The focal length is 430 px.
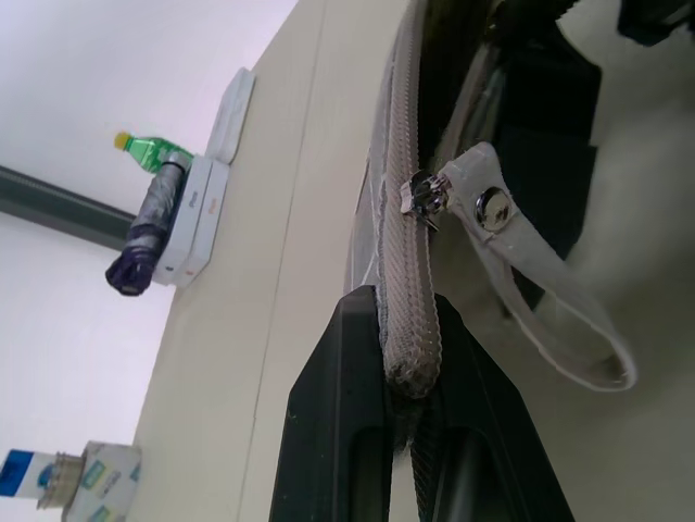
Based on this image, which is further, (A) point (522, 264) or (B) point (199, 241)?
(B) point (199, 241)

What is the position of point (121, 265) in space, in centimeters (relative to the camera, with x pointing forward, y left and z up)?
(52.6, 28.0, -0.3)

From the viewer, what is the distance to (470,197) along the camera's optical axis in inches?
2.77

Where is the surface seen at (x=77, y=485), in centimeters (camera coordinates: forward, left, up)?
(46.0, 29.4, -24.2)

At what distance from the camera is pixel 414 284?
69mm

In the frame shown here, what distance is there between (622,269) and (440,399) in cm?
8.8

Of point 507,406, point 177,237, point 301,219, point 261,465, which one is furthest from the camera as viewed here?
point 177,237

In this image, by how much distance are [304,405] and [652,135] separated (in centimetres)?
13.0

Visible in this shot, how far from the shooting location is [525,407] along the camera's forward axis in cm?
6.3

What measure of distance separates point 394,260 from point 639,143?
10.5cm

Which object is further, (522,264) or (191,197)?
(191,197)

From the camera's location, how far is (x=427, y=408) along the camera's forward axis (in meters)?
0.06

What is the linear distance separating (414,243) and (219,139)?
63.5 cm

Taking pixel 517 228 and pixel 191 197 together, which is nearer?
pixel 517 228

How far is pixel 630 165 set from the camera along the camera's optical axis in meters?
0.13

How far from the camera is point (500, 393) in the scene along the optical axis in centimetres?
6.4

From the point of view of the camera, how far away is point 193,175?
60.3 centimetres

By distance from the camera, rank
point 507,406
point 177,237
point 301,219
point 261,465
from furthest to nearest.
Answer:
point 177,237
point 301,219
point 261,465
point 507,406

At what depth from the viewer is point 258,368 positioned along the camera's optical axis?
12.46 inches

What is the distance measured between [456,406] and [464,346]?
0.01 metres

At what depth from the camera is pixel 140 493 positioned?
459 millimetres

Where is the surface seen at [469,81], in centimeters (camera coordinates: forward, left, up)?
(11.2, -3.2, 4.8)

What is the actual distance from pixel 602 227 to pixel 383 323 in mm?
95
